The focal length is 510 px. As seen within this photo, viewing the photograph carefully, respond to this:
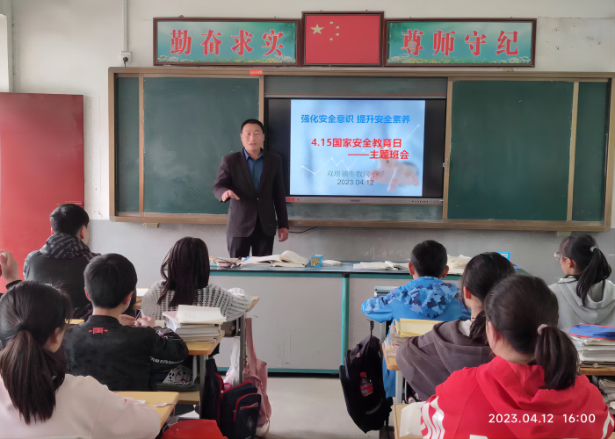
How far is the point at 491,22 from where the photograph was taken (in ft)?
13.0

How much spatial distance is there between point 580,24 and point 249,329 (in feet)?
11.6

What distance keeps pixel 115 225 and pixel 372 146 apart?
89.7 inches

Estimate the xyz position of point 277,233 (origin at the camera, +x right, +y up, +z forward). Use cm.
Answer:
(-25, -12, 424)

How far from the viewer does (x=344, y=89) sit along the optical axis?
158 inches

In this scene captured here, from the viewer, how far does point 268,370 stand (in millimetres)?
3150

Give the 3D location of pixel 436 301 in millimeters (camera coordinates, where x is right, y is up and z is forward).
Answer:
(500, -319, 1972)

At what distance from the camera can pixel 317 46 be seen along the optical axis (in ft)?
13.2

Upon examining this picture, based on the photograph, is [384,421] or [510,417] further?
[384,421]

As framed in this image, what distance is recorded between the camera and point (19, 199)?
13.8 feet

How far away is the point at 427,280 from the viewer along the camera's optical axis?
2055mm

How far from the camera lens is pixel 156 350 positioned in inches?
60.8

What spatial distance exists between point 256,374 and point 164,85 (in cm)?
257

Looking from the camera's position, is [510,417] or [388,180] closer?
[510,417]

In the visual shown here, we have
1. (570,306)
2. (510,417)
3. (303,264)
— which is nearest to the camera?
(510,417)

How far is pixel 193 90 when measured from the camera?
4.07 meters

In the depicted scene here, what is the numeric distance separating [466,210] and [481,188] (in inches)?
8.3

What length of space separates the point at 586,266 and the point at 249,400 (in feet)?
4.77

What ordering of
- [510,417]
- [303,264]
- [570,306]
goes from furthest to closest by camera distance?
[303,264] > [570,306] > [510,417]

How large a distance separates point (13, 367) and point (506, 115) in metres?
3.81

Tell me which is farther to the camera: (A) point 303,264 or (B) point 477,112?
(B) point 477,112

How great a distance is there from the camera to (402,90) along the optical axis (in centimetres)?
399

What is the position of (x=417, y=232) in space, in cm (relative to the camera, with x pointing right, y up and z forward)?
(92, -11, 422)
